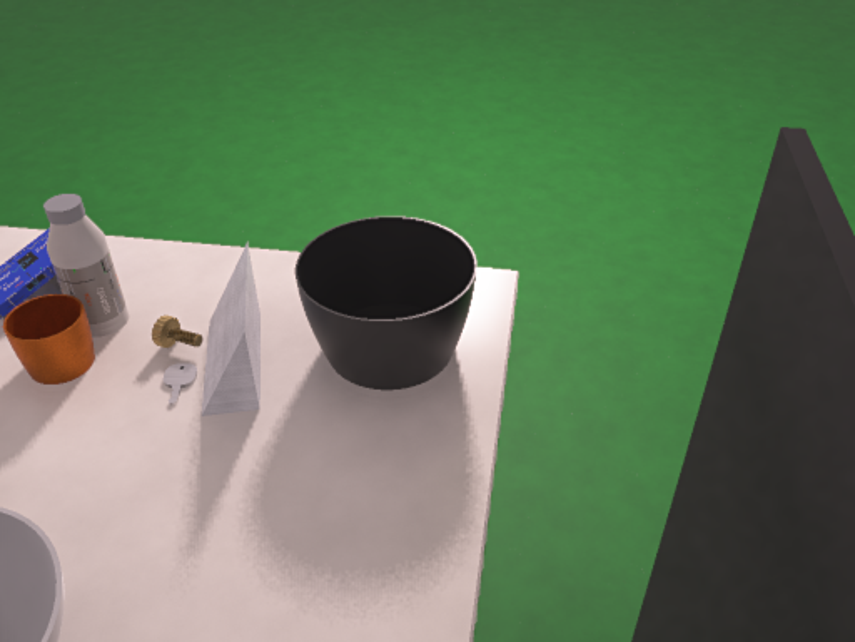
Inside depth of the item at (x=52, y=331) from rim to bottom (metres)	0.049
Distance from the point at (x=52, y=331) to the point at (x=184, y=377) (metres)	0.136
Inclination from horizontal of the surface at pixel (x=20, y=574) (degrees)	59
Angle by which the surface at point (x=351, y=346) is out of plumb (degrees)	10
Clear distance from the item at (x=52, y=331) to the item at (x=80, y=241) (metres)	0.006
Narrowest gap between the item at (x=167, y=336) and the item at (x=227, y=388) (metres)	0.007
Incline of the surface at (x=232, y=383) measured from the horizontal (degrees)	90
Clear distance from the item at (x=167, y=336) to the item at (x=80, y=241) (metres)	0.051
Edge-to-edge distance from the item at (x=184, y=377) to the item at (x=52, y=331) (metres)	0.068
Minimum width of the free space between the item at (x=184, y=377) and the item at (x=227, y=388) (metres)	0.006
